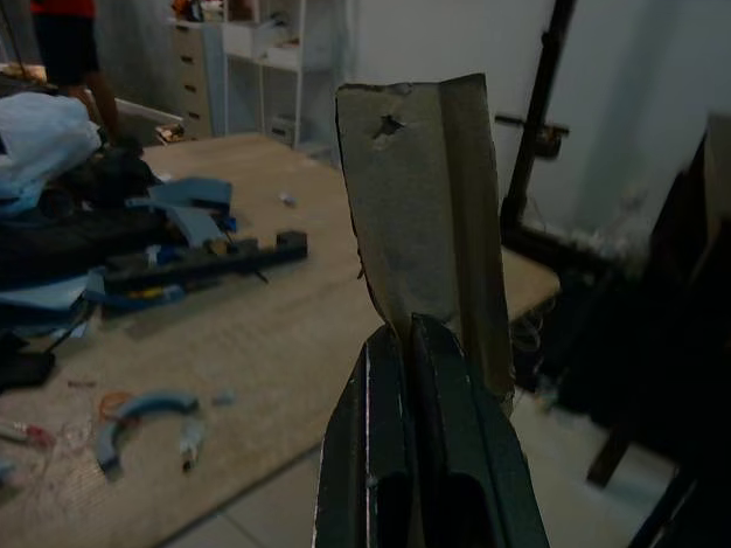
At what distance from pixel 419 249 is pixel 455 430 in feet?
0.196

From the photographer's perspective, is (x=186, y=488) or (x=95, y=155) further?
(x=95, y=155)

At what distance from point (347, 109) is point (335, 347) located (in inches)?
11.88

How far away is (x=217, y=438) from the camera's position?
1.051ft

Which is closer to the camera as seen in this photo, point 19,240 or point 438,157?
point 438,157

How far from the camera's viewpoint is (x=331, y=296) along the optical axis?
1.542 ft

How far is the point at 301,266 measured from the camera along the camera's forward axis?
1.692 feet

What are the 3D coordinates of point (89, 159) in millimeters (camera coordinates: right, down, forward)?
(-292, -121, 502)

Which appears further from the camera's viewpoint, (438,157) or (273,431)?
(273,431)

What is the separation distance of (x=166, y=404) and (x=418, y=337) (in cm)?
29.5

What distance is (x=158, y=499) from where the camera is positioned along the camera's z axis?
0.282 metres

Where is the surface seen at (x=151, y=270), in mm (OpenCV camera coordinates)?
(-185, -3, 413)

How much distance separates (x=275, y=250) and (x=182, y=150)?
0.442 meters

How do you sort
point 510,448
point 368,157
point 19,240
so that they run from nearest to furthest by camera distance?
point 510,448, point 368,157, point 19,240

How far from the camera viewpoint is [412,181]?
12.3 centimetres

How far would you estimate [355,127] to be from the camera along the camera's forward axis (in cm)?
12.2

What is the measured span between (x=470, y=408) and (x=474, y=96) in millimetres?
84

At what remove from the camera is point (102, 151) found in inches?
20.15

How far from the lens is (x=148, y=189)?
53.1cm

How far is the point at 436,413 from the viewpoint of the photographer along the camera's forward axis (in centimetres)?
7.6

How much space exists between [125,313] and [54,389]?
0.309 feet

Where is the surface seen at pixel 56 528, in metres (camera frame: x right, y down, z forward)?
(-0.168, 0.139, 0.264)

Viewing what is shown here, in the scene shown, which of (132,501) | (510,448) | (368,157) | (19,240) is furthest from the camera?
(19,240)
